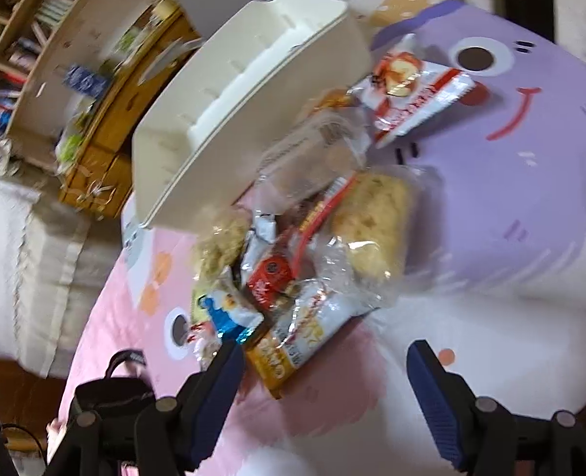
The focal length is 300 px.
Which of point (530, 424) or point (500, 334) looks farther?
point (500, 334)

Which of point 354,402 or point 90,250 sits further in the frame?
point 90,250

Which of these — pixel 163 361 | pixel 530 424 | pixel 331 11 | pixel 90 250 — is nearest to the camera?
pixel 530 424

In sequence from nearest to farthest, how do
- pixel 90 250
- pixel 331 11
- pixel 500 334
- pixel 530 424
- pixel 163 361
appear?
pixel 530 424
pixel 500 334
pixel 331 11
pixel 163 361
pixel 90 250

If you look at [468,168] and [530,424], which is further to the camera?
[468,168]

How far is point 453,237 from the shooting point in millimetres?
196

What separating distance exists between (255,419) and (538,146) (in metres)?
0.354

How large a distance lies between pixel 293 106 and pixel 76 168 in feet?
4.250

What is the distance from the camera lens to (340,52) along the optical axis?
243 millimetres

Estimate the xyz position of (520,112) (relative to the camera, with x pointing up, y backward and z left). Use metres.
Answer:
(0.114, -0.181, -0.186)

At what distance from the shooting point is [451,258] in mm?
193

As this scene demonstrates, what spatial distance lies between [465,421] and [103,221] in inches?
67.59

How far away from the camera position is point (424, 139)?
0.752 feet

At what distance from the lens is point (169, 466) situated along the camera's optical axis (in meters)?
0.050

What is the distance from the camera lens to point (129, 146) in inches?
49.41

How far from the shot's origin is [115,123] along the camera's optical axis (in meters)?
1.065

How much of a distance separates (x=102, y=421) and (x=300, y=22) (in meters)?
0.491

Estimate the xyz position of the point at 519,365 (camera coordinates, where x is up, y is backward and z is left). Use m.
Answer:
(-0.083, -0.143, -0.150)

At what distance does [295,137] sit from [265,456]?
0.968ft

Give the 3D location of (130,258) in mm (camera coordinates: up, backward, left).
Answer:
(-32, -503, 306)

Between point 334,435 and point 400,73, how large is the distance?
0.968 feet

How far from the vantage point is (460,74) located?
0.165 m

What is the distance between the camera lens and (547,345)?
13.5cm
